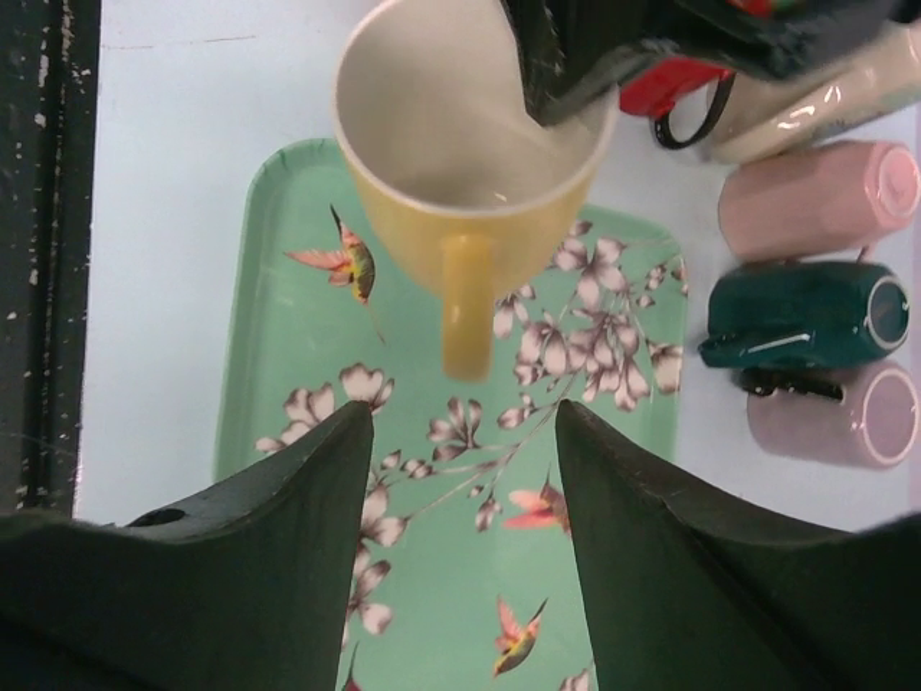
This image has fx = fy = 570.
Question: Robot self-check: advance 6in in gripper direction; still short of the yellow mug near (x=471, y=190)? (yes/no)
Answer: no

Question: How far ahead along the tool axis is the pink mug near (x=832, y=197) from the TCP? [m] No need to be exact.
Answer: 0.23m

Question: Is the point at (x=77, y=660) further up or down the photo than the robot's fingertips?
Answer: down

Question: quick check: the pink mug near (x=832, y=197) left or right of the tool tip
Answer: right

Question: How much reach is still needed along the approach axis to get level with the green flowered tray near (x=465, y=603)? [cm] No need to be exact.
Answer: 2cm

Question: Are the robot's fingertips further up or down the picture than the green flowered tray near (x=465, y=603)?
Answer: up

